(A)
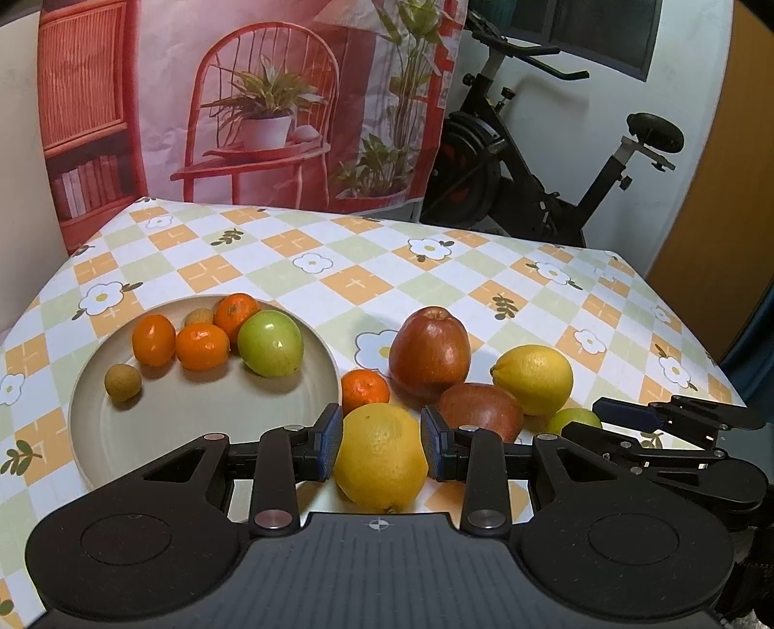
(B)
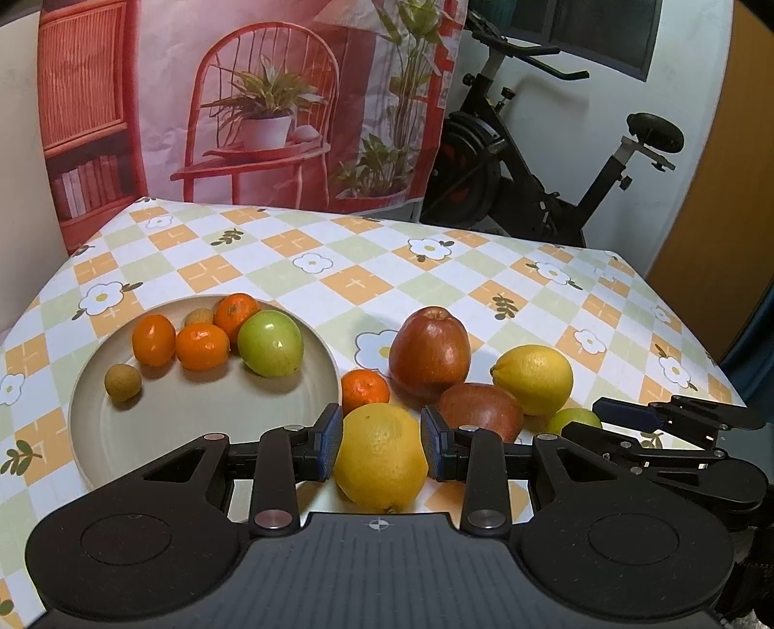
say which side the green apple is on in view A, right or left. left
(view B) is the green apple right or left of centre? left
